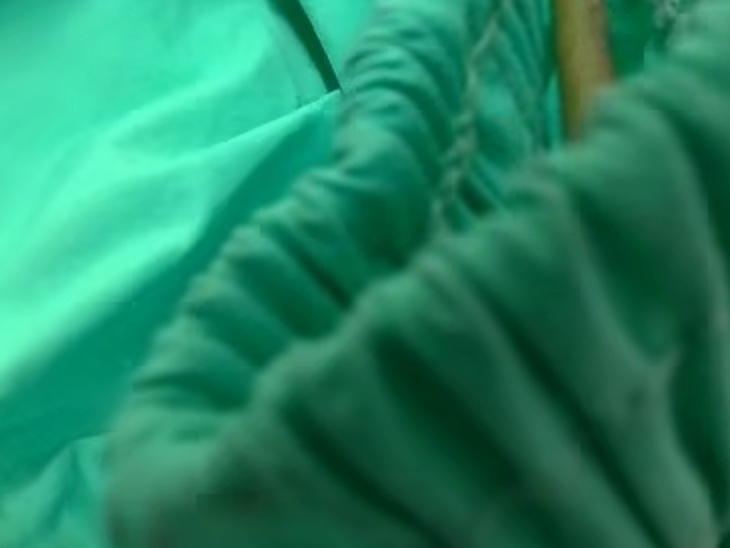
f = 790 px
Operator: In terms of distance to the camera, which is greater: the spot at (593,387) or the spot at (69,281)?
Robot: spot at (69,281)
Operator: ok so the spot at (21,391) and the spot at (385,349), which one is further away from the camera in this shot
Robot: spot at (21,391)
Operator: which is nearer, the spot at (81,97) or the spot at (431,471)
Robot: spot at (431,471)
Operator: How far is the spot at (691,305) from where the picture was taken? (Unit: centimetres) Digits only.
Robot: 7.2
